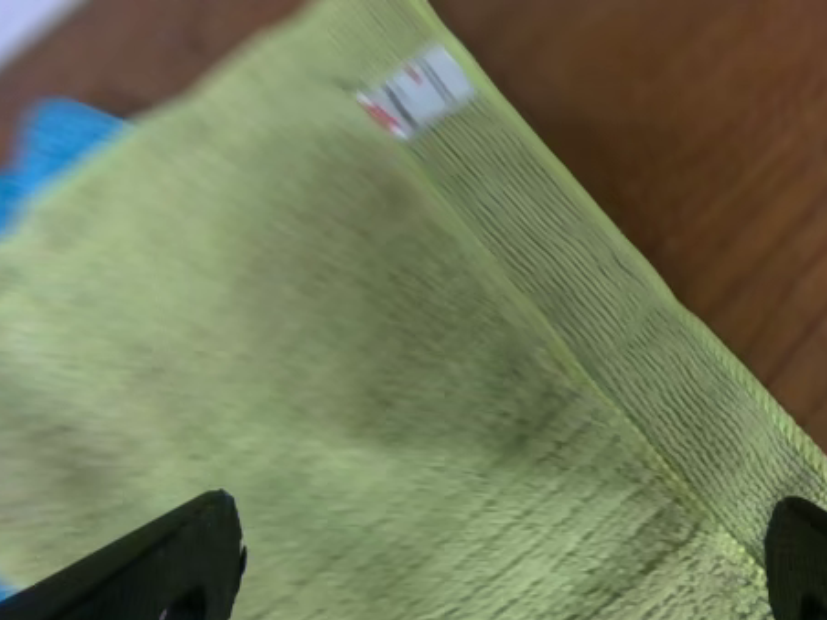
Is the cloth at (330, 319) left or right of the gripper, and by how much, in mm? 46 millimetres to the left
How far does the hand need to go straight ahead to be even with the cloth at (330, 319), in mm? 75 millimetres
